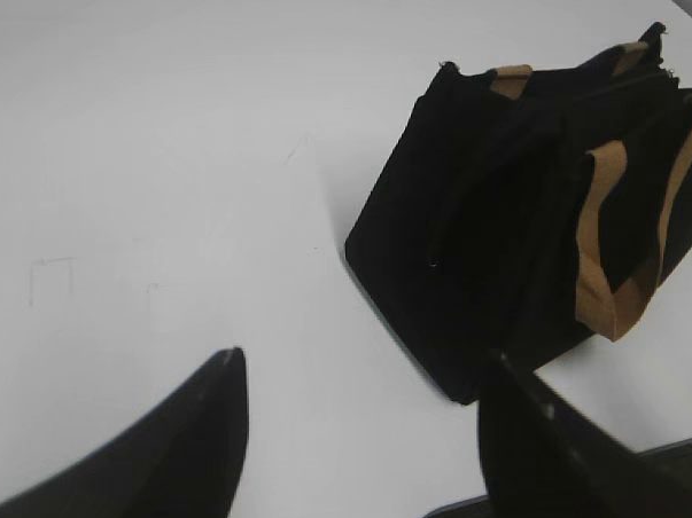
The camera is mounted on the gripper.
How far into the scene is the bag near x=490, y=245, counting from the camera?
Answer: Approximately 30.8 cm.
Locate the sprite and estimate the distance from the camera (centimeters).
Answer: No sprite in view, so I can't say.
